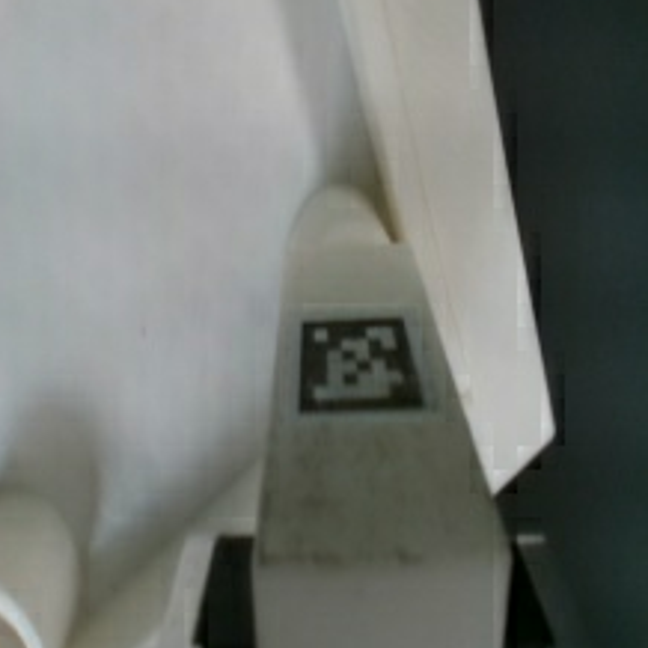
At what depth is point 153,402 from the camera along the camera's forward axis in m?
0.151

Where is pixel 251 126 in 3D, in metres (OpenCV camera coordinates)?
(-0.021, -0.032, 0.137)

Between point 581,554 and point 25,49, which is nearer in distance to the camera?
point 25,49

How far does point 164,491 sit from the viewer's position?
0.158 meters

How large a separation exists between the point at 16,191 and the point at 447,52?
119mm

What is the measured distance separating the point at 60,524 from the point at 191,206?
0.242 feet

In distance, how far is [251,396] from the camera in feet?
0.508

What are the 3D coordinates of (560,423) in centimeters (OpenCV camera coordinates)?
(8.7, 2.1, 17.3)

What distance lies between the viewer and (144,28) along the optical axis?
12.9cm

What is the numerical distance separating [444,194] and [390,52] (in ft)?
0.082

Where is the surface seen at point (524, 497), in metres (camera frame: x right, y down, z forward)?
(0.076, 0.037, 0.177)

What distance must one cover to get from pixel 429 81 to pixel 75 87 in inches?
3.75

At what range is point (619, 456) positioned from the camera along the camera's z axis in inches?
7.05

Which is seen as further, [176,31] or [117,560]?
[117,560]

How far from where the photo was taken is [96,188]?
13.6 cm

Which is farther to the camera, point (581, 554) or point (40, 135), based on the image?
point (581, 554)

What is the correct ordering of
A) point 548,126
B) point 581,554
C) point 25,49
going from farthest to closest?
point 581,554 → point 548,126 → point 25,49

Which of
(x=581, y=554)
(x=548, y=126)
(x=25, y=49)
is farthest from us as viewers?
(x=581, y=554)

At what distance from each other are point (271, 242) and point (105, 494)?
0.239ft

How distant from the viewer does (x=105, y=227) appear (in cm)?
13.9

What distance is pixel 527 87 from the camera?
0.477ft

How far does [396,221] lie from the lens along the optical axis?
0.408ft

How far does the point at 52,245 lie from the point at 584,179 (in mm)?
166
